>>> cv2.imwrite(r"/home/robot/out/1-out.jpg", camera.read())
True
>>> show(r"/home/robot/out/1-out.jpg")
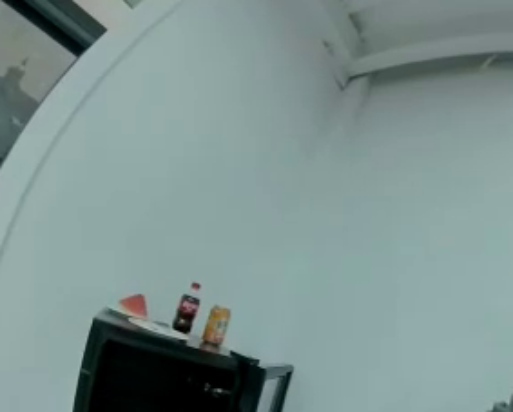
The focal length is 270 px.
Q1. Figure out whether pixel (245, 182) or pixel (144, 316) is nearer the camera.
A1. Pixel (144, 316), it seems.

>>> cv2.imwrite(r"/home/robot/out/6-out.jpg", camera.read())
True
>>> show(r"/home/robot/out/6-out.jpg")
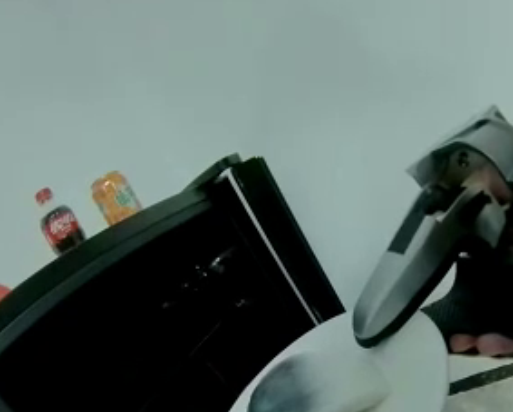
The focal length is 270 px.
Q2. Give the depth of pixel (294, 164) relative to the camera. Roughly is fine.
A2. I'd estimate 0.73 metres.

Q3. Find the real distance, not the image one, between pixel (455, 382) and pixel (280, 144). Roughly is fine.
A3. Looks like 1.02 metres.

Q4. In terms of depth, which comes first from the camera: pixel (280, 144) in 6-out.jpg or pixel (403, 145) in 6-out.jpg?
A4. Looks like pixel (403, 145) in 6-out.jpg.

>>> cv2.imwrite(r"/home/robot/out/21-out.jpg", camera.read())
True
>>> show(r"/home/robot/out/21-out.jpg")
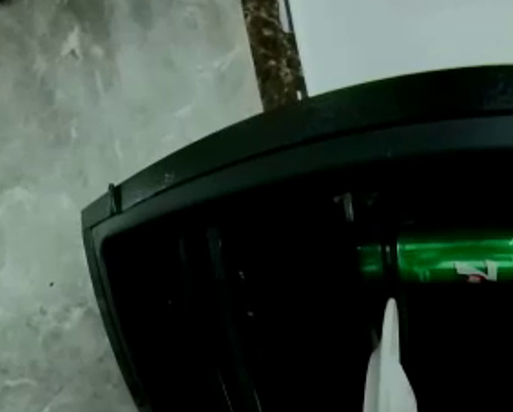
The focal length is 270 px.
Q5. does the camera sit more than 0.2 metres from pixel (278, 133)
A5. no

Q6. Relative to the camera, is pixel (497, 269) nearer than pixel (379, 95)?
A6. no

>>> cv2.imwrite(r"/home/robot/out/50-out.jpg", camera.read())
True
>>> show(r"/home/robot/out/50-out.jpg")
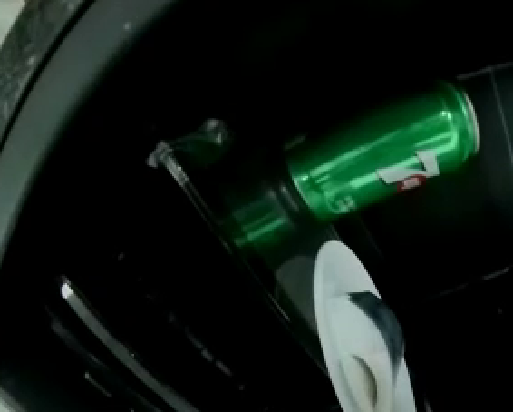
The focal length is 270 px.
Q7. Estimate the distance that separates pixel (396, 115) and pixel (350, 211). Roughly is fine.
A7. Straight line: 0.06 metres.

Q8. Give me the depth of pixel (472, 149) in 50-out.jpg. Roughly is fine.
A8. About 0.13 metres from the camera.

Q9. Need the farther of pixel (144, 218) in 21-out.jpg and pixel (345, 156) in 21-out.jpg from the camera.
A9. The more distant is pixel (144, 218) in 21-out.jpg.

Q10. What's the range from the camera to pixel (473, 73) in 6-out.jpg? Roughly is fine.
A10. 0.53 metres or so.

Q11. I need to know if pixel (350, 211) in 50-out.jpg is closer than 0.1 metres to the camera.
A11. no

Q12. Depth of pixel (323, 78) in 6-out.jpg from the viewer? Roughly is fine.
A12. About 0.67 metres from the camera.

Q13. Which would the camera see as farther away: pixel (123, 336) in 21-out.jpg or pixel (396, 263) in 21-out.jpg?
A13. Pixel (123, 336) in 21-out.jpg is the more distant one.

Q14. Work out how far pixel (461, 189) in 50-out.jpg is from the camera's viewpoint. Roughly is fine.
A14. Estimated at 0.27 metres.

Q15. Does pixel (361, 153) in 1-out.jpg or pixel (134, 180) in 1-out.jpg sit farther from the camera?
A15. Pixel (361, 153) in 1-out.jpg is further away.

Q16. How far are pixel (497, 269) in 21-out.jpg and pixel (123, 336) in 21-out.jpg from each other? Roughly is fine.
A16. Close to 0.32 metres.

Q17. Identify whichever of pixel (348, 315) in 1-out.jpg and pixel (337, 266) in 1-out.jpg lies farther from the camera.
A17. That would be pixel (337, 266) in 1-out.jpg.

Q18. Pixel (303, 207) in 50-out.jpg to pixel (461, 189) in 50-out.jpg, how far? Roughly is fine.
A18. Estimated: 0.23 metres.

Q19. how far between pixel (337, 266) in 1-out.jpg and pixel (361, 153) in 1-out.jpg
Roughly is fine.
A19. Estimated: 0.61 metres.

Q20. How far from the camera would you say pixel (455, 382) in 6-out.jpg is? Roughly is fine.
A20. Roughly 0.68 metres.

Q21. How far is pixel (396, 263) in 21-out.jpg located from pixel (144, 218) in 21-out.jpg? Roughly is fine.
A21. I get 0.18 metres.

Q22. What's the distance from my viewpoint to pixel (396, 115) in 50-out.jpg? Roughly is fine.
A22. The camera is 0.14 metres from pixel (396, 115) in 50-out.jpg.

